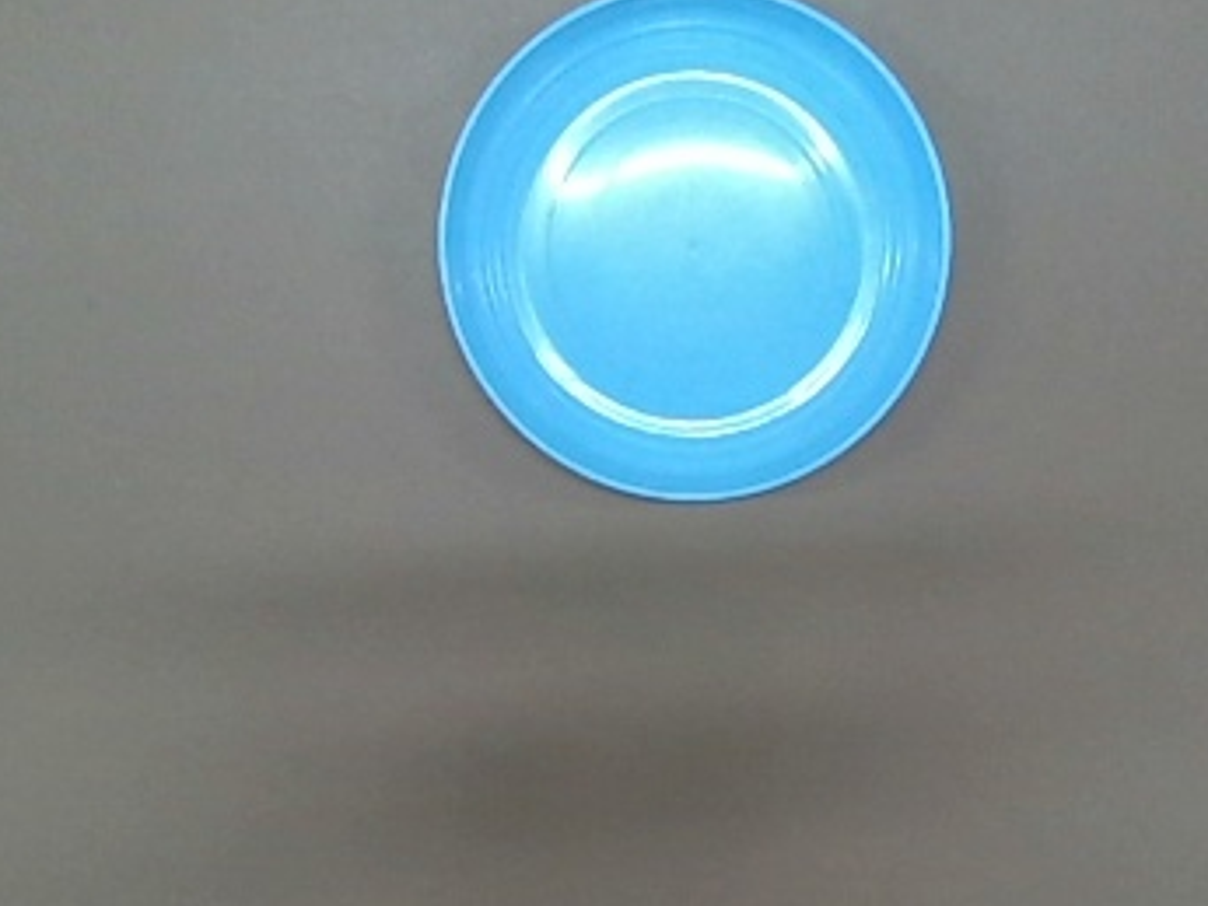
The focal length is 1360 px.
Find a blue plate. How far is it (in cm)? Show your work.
Position in the image: (698, 208)
Opposite edges: (442, 239), (950, 239)
Span in the image = 950 - 442 = 508 px
True span ≈ 19.6 cm
Depth = focal length · true span / span in the image = 1360 · 19.6 / 508 = 52.5 cm
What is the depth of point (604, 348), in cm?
54.5
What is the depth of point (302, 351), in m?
0.549
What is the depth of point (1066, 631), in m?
0.579
